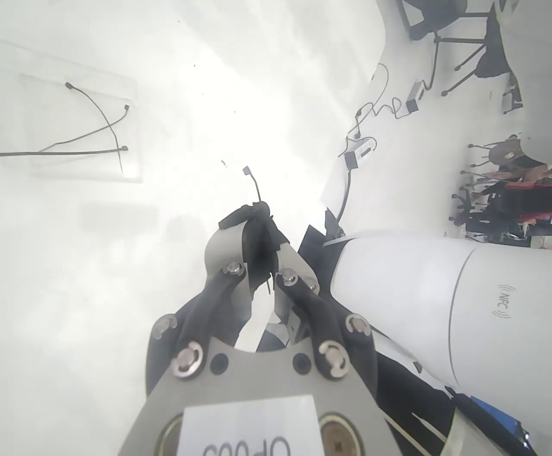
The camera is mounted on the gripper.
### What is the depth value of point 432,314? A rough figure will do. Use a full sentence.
The distance between the camera and point 432,314 comes out to 26 centimetres.

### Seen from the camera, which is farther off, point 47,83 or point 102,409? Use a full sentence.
Seen from the camera, of point 47,83 and point 102,409 the further one is point 102,409.

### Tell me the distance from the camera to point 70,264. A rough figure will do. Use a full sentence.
From where the picture was taken, point 70,264 is about 21 centimetres away.

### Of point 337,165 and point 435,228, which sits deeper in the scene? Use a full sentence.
Looking at point 337,165 and point 435,228, the one further back is point 435,228.

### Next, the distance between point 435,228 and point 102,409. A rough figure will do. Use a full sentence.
distance from point 435,228 to point 102,409 is roughly 338 centimetres

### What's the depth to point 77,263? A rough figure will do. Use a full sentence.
In camera coordinates, point 77,263 has a depth of 21 centimetres.

